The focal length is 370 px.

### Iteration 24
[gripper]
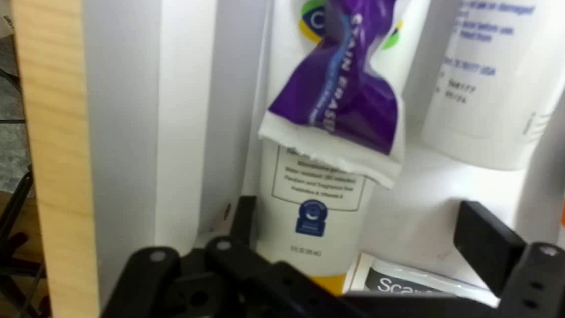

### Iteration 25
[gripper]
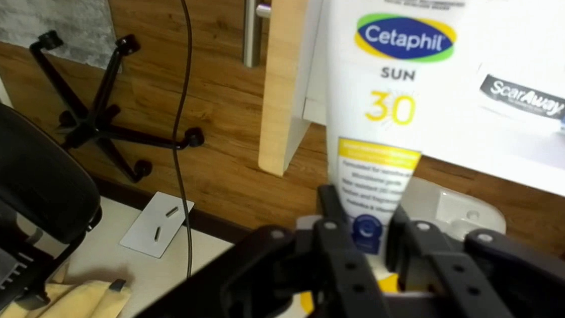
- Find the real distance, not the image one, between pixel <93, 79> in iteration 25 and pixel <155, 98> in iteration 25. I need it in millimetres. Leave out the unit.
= 251
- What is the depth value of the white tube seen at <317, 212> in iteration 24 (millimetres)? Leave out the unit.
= 149
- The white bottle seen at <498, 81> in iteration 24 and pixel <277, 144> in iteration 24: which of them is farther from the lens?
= pixel <277, 144> in iteration 24
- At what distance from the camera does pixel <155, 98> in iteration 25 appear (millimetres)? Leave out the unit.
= 1382
